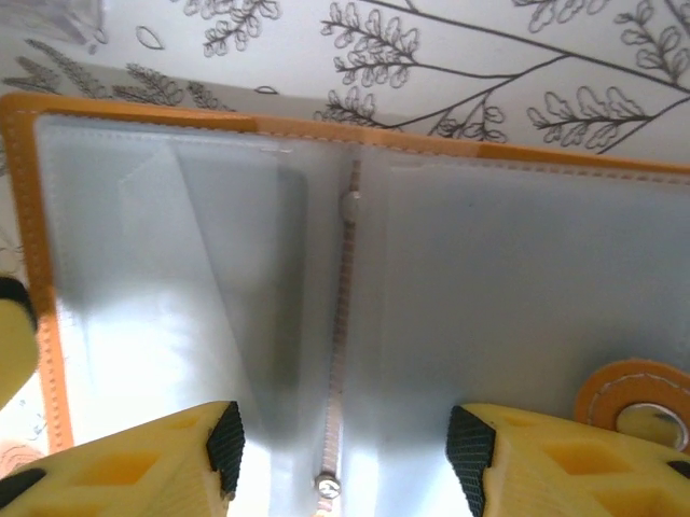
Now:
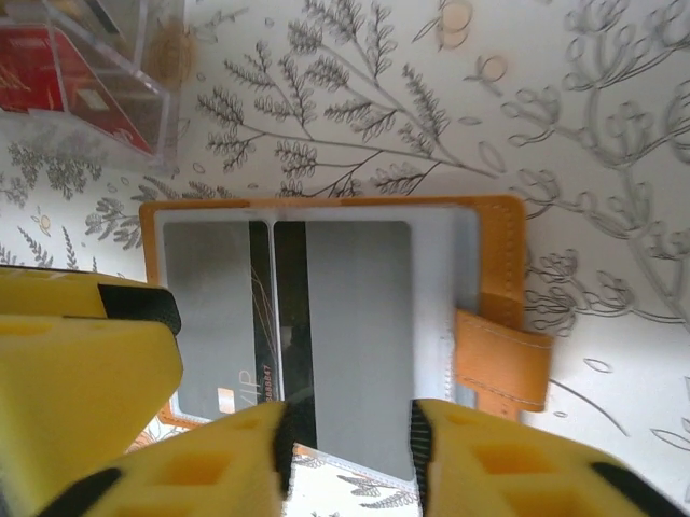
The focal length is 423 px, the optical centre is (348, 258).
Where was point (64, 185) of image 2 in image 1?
out of view
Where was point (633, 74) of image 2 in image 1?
out of view
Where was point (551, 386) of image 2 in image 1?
out of view
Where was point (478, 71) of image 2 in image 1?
out of view
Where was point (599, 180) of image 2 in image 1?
out of view
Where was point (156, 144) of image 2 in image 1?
out of view
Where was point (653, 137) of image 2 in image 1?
out of view
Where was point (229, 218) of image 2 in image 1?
[219, 150]
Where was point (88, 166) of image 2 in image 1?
out of view
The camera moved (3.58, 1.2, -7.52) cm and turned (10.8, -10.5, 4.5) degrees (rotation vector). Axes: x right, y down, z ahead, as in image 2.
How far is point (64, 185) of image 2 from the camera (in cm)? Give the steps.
In image 1: out of view, so can't triangulate
Depth by eye ≈ 22.0 cm
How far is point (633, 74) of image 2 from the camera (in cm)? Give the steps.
In image 1: out of view, so can't triangulate
Depth by eye ≈ 11.0 cm
